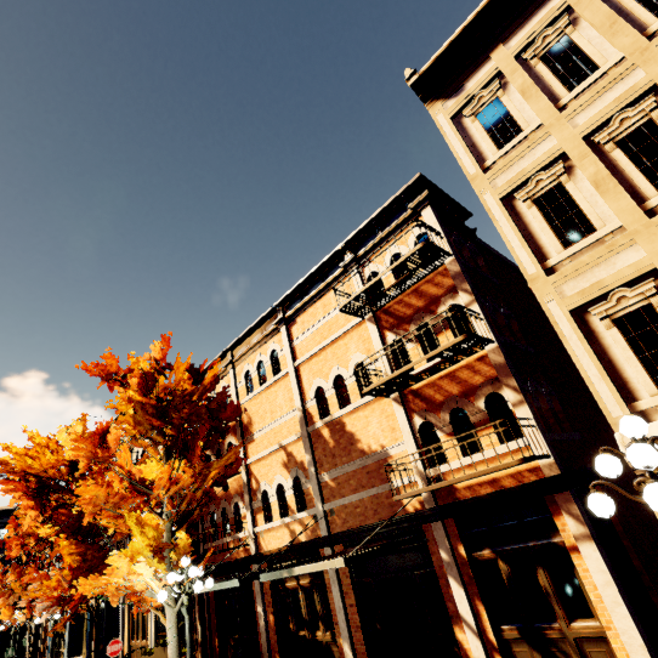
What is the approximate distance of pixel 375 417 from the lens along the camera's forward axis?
37.7ft

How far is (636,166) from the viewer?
23.5ft

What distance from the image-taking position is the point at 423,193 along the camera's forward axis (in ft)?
36.9

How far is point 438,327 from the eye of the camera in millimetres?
10506

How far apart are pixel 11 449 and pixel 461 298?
1744cm

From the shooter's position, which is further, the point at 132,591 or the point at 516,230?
the point at 132,591

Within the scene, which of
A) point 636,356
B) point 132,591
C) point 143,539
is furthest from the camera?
point 143,539

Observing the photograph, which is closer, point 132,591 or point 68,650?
point 132,591

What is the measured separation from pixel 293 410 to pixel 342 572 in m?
5.29

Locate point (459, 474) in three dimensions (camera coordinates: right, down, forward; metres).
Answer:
(3.14, 3.50, 9.41)

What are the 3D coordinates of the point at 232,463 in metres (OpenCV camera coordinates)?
(-3.26, 4.53, 13.00)

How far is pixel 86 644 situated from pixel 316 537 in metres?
22.7

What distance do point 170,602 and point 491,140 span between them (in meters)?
13.8

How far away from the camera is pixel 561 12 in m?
8.58

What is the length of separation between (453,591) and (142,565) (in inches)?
298

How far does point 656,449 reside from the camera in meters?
3.91

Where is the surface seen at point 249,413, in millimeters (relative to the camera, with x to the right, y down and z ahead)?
(-3350, 3560, 16243)

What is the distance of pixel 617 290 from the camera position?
272 inches

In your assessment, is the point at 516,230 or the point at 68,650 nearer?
the point at 516,230

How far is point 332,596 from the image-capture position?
37.7ft

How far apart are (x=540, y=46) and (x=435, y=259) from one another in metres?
5.10

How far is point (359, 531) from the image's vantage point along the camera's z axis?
1096 centimetres

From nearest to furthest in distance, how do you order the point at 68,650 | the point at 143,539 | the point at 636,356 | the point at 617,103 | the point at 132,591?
the point at 636,356
the point at 617,103
the point at 132,591
the point at 143,539
the point at 68,650
